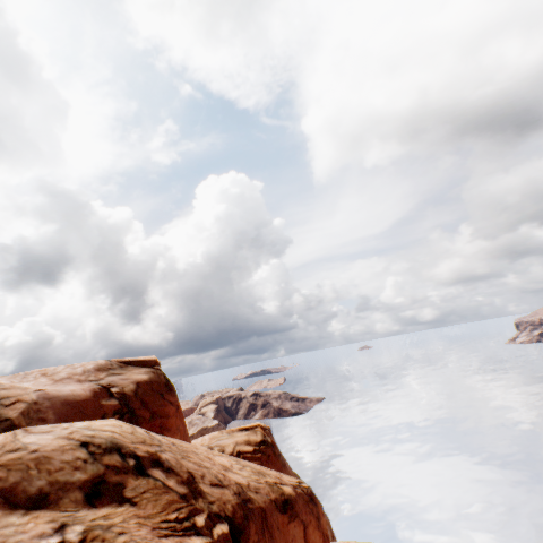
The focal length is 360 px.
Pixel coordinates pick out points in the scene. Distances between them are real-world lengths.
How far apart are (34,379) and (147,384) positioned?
5.35m

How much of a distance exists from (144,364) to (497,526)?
50.8 metres

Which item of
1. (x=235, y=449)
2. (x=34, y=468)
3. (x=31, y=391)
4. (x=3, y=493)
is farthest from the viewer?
(x=235, y=449)

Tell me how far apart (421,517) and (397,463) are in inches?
809

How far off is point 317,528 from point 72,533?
10187mm

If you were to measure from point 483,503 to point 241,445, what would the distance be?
4041cm

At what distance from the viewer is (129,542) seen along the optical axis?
6.48m

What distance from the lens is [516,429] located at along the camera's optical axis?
77866 millimetres

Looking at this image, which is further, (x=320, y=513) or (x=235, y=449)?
(x=235, y=449)

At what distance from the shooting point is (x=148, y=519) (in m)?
7.57

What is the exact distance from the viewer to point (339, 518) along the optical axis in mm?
53317

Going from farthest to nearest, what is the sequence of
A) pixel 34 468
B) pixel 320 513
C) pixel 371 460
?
1. pixel 371 460
2. pixel 320 513
3. pixel 34 468

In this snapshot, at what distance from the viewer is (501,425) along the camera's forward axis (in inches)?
3205

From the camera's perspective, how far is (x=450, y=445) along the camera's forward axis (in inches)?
2959

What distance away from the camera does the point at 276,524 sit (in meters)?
11.1

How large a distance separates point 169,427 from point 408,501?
53279mm

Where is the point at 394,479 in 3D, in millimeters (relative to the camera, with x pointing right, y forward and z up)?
(20989, 63770, -36882)

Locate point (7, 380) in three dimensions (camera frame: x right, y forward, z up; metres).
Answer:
(-12.08, 15.13, -5.09)

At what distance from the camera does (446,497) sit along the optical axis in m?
54.9

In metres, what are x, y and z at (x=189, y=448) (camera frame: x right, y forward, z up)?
(-3.27, 13.52, -7.02)

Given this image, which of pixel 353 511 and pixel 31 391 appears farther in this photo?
pixel 353 511

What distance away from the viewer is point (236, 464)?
13811 mm

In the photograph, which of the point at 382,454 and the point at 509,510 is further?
the point at 382,454
